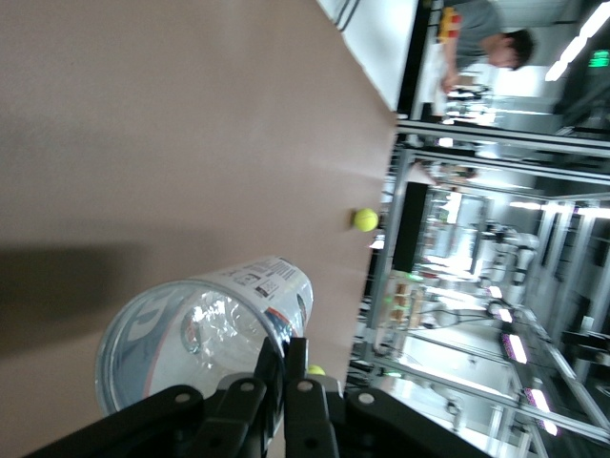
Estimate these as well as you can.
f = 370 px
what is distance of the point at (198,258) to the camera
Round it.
43 centimeters

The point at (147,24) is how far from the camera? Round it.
30 centimeters

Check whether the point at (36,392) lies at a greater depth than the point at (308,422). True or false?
True

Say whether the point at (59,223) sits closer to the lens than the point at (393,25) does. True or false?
True

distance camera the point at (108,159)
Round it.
29 centimeters

